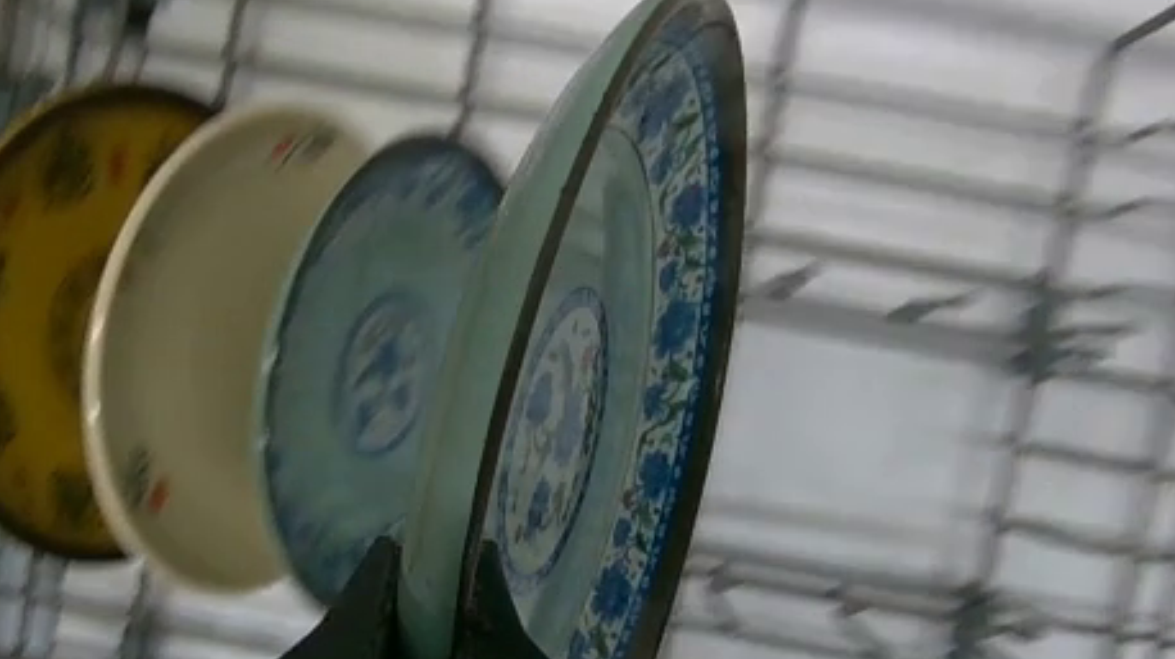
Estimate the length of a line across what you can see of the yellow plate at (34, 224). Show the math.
Real span ≈ 12.5 cm
Opposite edges: (4, 526), (93, 87)
Span in pixels = sqrt((93 - 4)^2 + (526 - 87)^2) = 448 px
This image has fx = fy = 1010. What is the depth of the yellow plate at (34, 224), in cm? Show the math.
Distance = focal length * real span / span in pixels = 1010 * 12.5 / 448 = 28.2 cm
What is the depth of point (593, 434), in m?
0.21
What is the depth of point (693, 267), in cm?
21.8
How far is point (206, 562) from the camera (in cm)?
29.8
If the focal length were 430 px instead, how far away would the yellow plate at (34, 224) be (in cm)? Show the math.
Distance = focal length * real span / span in pixels = 430 * 12.5 / 448 = 12.0 cm
